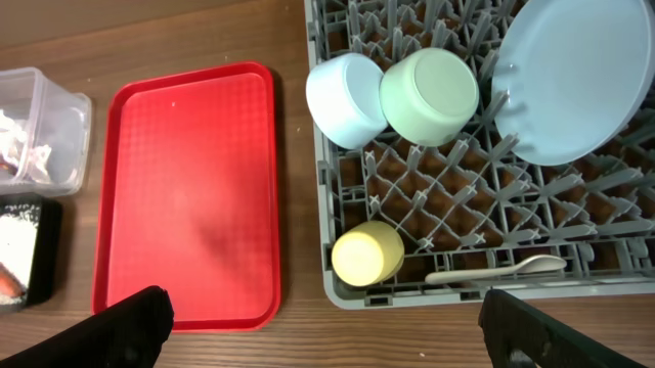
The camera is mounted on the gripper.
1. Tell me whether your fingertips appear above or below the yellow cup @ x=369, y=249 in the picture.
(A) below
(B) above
(A)
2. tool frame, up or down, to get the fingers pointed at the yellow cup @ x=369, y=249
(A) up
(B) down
(B)
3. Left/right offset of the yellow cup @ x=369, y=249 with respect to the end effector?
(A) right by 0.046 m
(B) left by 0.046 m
(A)
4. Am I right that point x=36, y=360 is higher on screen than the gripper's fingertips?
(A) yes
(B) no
(B)
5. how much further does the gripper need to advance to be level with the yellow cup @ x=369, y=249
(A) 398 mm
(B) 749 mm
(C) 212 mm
(C)
